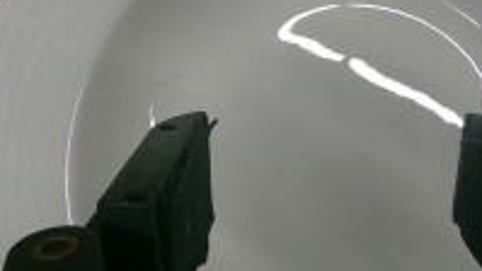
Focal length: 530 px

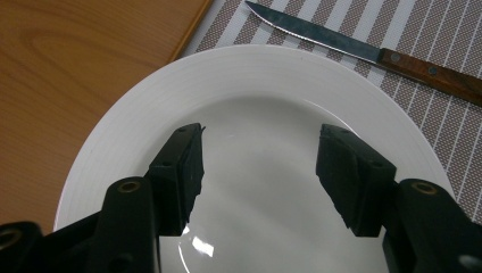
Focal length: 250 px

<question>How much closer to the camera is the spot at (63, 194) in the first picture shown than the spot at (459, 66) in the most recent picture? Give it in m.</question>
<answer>0.034 metres</answer>
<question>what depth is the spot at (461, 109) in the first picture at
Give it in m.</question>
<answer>About 0.159 metres</answer>
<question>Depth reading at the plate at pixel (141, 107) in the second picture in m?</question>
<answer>About 0.143 metres</answer>
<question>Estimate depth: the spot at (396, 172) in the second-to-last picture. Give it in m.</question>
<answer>About 0.160 metres</answer>
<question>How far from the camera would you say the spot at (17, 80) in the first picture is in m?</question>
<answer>About 0.152 metres</answer>
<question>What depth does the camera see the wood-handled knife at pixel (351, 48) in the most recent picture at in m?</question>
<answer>About 0.182 metres</answer>
